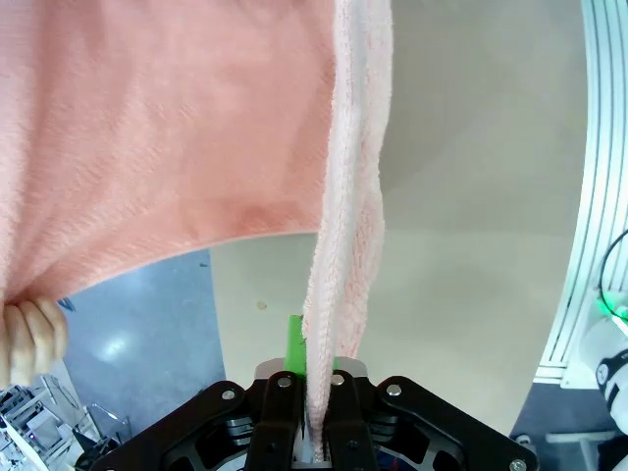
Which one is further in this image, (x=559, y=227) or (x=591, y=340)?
(x=591, y=340)

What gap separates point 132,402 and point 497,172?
10.250 feet

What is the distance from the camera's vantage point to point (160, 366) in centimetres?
221.2

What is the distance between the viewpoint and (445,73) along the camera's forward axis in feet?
1.376

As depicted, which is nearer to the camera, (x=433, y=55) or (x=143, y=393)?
(x=433, y=55)

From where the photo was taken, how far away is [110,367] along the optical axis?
2.491m

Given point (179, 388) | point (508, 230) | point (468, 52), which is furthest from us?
point (179, 388)

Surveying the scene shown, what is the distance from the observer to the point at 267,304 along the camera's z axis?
621mm

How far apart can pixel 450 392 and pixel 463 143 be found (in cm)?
41.9

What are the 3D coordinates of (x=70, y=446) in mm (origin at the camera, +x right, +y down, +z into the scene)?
(-3077, 2604, 3195)

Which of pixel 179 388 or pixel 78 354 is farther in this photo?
pixel 78 354

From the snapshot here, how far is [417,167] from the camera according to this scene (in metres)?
0.472

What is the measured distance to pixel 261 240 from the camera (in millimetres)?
589

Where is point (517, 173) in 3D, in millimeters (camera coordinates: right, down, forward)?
(280, -93, 426)

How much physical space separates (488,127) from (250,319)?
0.511 metres

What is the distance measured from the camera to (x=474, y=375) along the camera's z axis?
53.5 cm

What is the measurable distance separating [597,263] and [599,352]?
0.571 feet

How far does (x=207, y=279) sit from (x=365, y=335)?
138.0 cm

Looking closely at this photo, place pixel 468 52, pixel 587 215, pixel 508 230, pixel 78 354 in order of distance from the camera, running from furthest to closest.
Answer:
pixel 78 354, pixel 587 215, pixel 508 230, pixel 468 52

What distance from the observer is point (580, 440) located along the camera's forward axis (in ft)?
4.540

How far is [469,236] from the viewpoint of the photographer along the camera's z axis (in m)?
0.475

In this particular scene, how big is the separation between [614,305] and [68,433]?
17.422 ft

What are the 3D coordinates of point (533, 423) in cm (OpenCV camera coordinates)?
(120.2, 99.4, 149.9)
